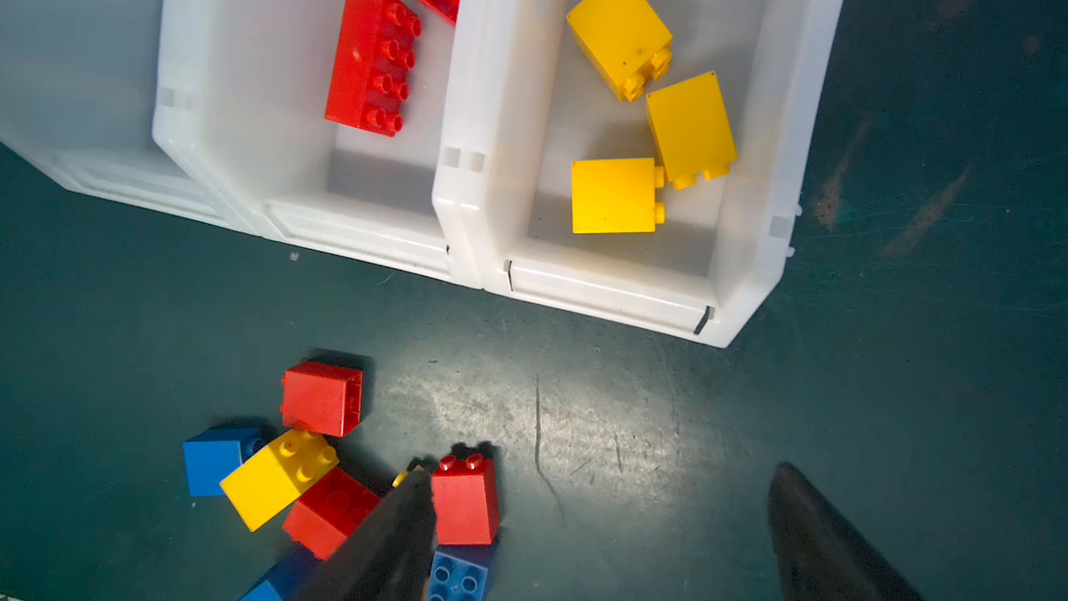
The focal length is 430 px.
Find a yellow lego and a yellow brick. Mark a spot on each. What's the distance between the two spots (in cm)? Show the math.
Yellow lego: pixel (624, 36), depth ≈ 19.5 cm
Yellow brick: pixel (688, 119), depth ≈ 19.5 cm
Difference across the image ≈ 4.5 cm
Depth difference = 19.5 - 19.5 = 0.0 cm
Distance = √(difference across the image² + depth difference²) = √(4.5² + 0.0²) = 4.5 cm
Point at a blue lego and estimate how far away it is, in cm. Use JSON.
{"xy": [218, 450], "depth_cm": 25.5}
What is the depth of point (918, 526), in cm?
23.0
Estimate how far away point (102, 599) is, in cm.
28.9
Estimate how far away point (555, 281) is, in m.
0.197
